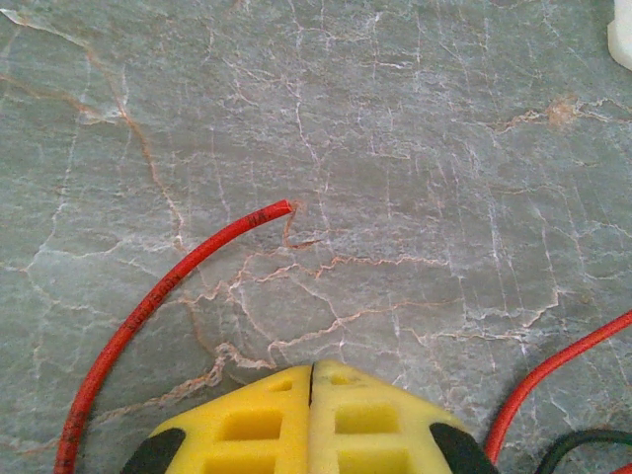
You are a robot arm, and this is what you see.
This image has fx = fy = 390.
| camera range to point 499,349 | 12.8 centimeters. |
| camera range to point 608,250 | 15.6 centimeters. |
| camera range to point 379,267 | 12.3 centimeters. |
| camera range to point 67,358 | 9.3 centimeters. |
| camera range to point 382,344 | 11.6 centimeters. |
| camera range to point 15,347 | 9.0 centimeters. |
